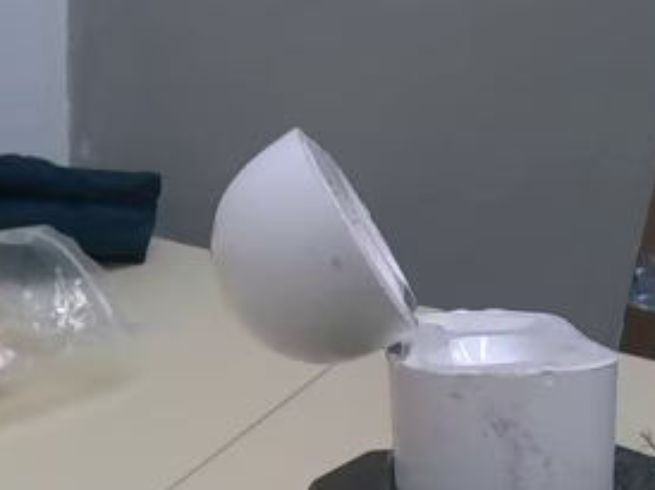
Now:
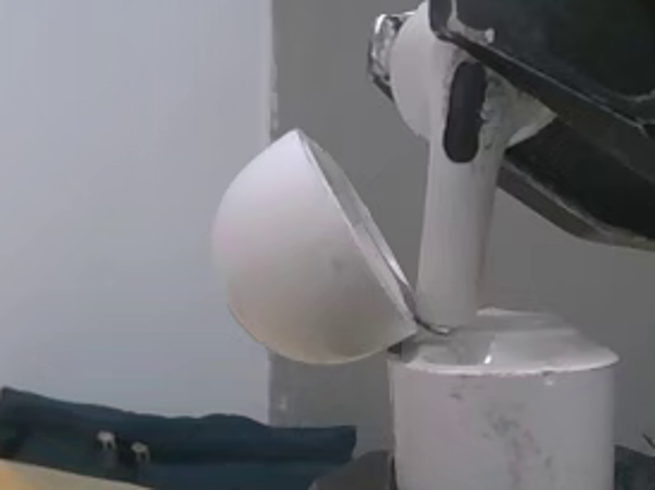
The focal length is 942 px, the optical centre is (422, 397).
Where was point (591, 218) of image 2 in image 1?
moved
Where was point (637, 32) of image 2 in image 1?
moved
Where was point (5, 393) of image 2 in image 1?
out of view
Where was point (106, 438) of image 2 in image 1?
out of view
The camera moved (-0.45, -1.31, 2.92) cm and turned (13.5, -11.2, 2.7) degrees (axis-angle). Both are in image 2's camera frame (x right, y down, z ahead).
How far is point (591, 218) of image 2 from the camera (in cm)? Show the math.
Match in image 1: it moved, so can't triangulate
Estimated depth ≈ 10.4 cm
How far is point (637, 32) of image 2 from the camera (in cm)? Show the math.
Match in image 1: it moved, so can't triangulate
Estimated depth ≈ 7.1 cm
